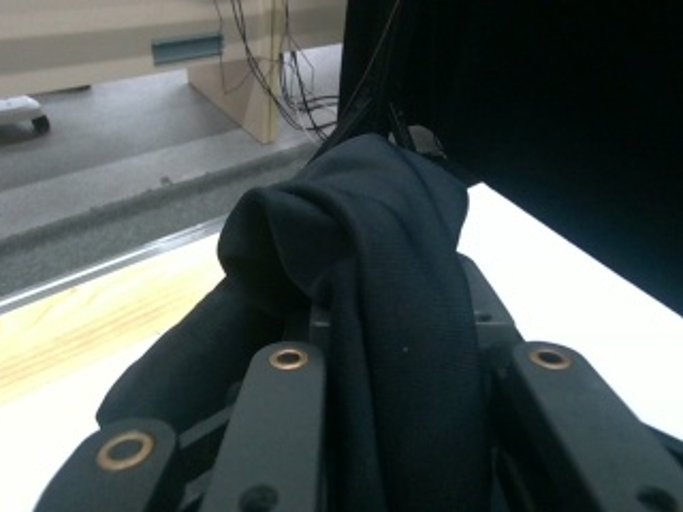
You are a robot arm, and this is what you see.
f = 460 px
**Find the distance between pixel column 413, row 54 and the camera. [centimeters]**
134.3 centimeters.

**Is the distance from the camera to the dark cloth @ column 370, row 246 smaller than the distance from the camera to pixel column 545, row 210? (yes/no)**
Yes.

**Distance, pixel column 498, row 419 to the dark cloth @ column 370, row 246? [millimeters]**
36 millimeters.

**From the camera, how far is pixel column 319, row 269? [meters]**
0.092 meters.

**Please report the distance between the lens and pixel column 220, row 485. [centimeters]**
5.0 centimeters.

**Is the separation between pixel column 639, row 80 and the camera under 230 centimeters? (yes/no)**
Yes.

